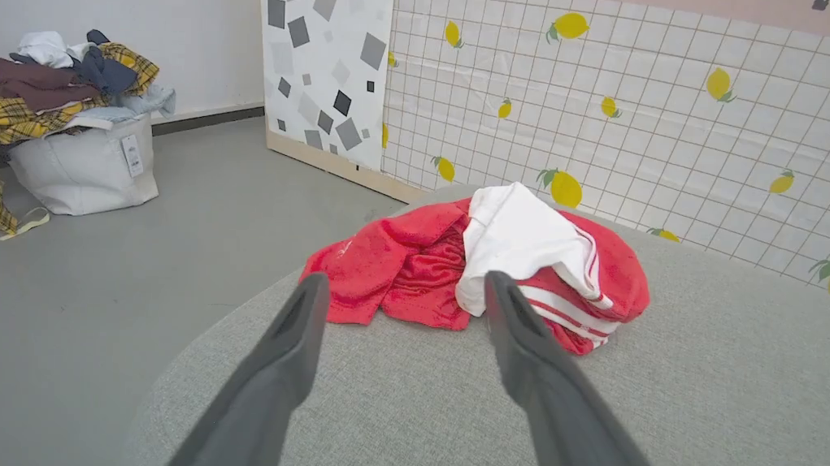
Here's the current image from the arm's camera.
Question: Edge to edge, how wide is the pale bag near (84, 170), in cm?
Answer: Best guess: 22.1 centimeters.

Question: Depth reading at the pale bag near (84, 170), in cm?
Answer: Maybe 101.4 centimeters.

